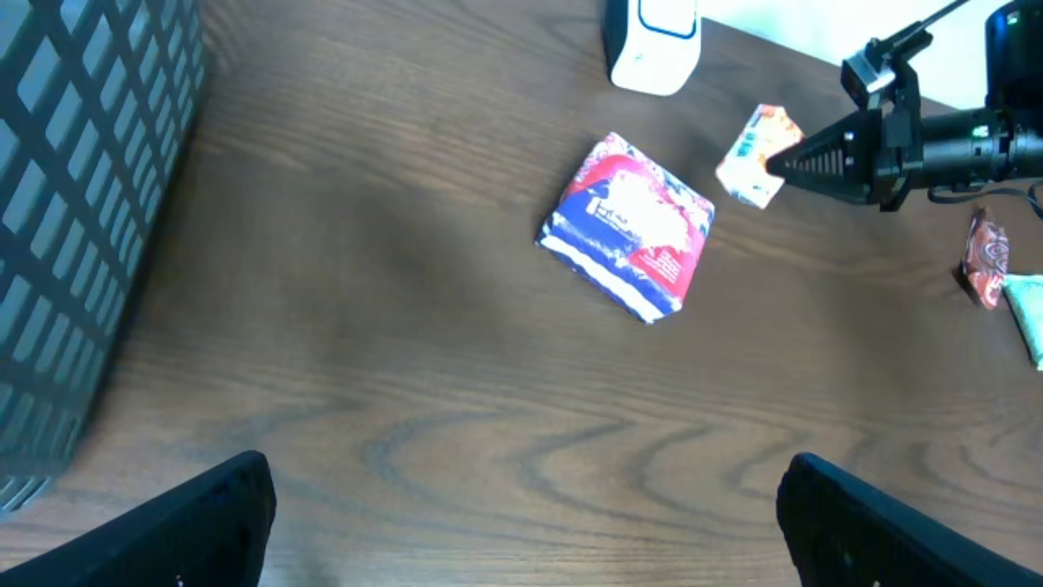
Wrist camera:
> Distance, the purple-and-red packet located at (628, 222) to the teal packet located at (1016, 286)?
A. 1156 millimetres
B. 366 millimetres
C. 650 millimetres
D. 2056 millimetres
C
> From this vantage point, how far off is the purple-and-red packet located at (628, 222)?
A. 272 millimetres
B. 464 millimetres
B
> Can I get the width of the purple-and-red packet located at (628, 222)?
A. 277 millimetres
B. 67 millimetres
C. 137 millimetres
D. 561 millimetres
C
